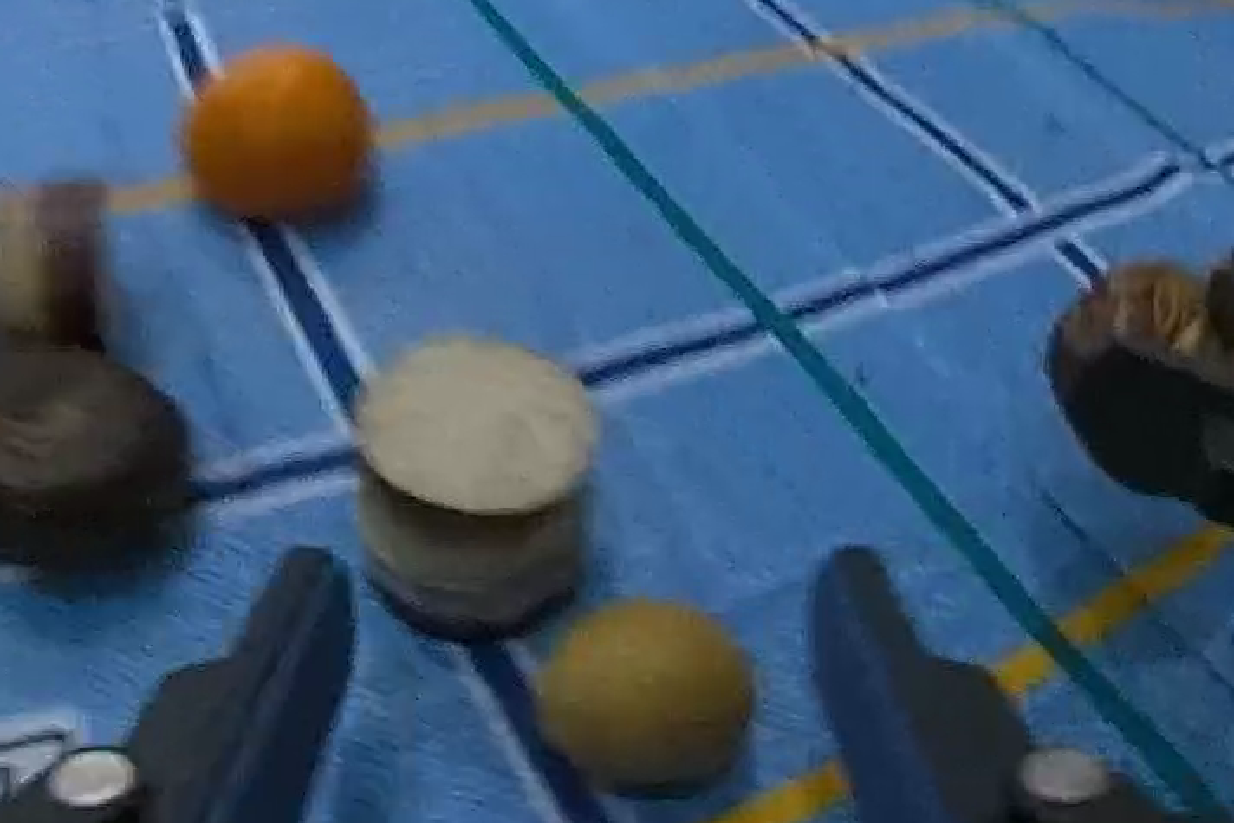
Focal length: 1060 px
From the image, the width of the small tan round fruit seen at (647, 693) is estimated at 3 centimeters.
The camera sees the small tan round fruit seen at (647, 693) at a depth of 12 centimeters.
